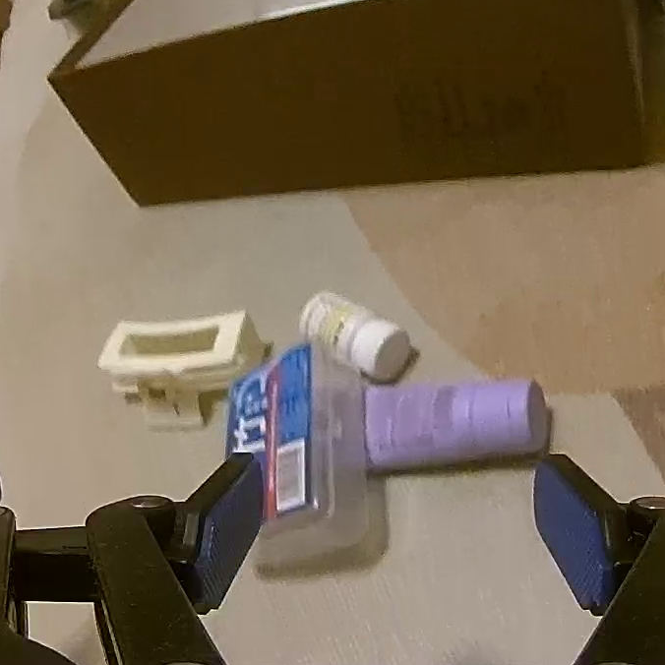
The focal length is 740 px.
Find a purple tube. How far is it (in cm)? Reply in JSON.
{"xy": [450, 422], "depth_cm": 27.8}
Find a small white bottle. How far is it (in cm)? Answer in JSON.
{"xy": [356, 332], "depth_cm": 32.3}
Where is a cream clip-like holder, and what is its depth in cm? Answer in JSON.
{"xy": [179, 350], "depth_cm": 35.9}
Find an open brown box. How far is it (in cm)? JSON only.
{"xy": [381, 104], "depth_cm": 37.1}
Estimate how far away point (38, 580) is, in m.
0.081
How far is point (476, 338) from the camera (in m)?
0.331
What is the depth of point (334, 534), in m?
0.290
